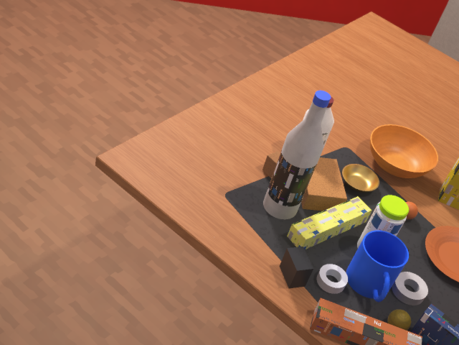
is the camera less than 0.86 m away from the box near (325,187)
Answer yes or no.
No.

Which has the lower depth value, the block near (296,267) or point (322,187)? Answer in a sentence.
The block near (296,267) is closer.

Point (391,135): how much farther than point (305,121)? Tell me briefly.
Roughly 0.39 m farther from the camera.

